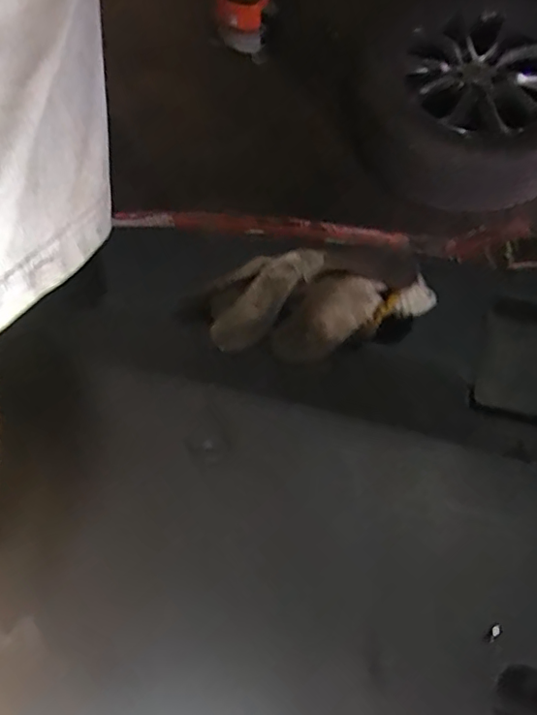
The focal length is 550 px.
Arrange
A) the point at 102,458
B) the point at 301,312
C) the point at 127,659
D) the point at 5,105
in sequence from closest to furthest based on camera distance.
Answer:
the point at 5,105 < the point at 127,659 < the point at 102,458 < the point at 301,312

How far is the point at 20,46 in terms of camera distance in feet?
0.598

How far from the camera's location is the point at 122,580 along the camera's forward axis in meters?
0.255

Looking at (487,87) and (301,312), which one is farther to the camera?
(487,87)

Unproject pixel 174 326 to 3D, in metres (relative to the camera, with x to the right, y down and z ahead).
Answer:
(-0.054, -0.018, 0.320)

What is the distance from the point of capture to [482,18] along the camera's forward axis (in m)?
1.569

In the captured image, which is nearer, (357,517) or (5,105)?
(5,105)

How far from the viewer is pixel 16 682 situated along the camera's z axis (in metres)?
0.245

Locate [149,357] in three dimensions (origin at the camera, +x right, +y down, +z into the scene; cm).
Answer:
(-6.3, 0.0, 29.5)

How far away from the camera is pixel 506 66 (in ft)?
4.795

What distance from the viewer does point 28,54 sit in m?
0.185

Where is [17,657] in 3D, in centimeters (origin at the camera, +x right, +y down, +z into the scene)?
(-11.2, 13.4, 24.7)

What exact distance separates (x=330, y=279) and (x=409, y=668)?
0.188 metres

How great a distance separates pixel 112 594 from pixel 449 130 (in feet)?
5.385

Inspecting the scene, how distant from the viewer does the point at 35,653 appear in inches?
9.70

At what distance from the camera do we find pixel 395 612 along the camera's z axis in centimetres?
24.3

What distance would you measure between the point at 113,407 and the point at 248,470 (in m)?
0.076

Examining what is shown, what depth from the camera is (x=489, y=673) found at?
0.234m

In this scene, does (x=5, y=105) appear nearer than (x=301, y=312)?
Yes

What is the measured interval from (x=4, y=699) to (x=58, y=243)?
205 millimetres

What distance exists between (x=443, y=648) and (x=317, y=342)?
0.154 m

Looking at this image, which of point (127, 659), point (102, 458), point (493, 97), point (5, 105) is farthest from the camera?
point (493, 97)

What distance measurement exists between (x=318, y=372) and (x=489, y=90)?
1615 millimetres
